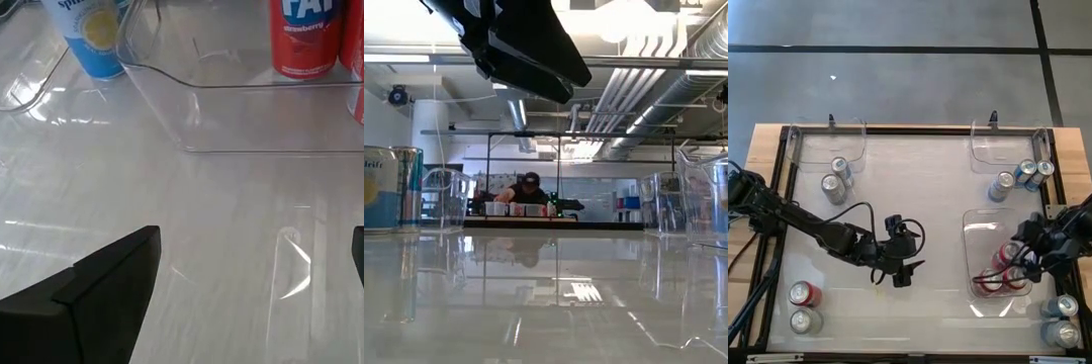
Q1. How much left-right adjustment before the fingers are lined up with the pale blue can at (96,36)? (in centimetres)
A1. Maybe 15.1 cm left.

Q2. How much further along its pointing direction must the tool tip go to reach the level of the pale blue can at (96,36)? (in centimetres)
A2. About 26.9 cm along the axis.

